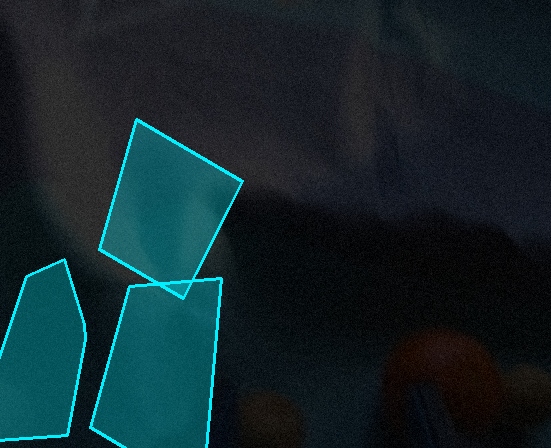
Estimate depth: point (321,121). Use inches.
Approx. 8.8in.

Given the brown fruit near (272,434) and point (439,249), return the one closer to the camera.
The brown fruit near (272,434).

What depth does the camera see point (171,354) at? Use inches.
Approx. 5.4in.

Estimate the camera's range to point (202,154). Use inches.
Approx. 7.3in.

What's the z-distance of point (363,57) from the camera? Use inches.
Approx. 10.3in.

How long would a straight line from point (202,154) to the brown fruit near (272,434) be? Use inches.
Approx. 4.0in.

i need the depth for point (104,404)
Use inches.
Approx. 5.0in.

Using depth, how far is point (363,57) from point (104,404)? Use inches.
Approx. 8.5in.

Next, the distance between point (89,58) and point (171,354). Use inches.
Approx. 6.6in.

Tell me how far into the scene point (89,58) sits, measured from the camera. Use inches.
Approx. 9.3in.

